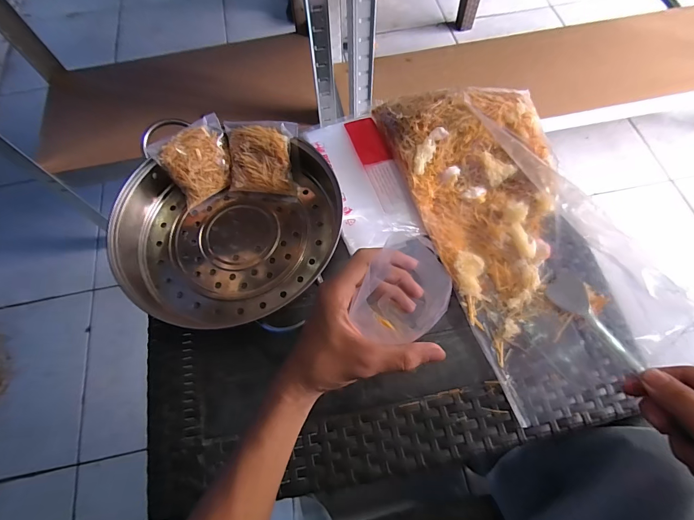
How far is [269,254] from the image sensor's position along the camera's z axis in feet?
1.450

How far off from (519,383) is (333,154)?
0.358 m

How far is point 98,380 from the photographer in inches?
32.46

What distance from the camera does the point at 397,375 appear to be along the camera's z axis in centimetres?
38.7

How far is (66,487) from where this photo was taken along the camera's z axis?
73.7 cm

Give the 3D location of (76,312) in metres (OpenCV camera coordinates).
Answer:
(-0.659, 0.129, 0.858)

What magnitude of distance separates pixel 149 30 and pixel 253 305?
144.6 centimetres

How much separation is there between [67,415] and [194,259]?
644mm

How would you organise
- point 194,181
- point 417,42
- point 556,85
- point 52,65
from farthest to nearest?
1. point 417,42
2. point 556,85
3. point 52,65
4. point 194,181

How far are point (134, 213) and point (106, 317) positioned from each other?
581 millimetres

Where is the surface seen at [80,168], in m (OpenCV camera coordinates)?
(-0.526, -0.181, 0.695)

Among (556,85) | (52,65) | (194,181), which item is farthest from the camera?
(556,85)

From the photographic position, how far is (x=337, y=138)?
49.3 cm

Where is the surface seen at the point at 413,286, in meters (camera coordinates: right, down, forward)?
(0.058, 0.023, 0.308)

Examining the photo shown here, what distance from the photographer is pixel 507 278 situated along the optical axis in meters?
0.418

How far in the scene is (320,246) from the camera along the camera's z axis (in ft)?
1.454

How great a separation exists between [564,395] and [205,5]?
1703mm

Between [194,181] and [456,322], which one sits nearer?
[456,322]

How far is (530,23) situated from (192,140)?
1405 millimetres

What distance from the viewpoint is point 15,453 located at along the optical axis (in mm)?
760

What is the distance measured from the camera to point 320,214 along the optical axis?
1.512 ft

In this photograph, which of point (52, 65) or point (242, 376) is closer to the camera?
point (242, 376)

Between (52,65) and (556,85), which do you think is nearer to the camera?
(52,65)
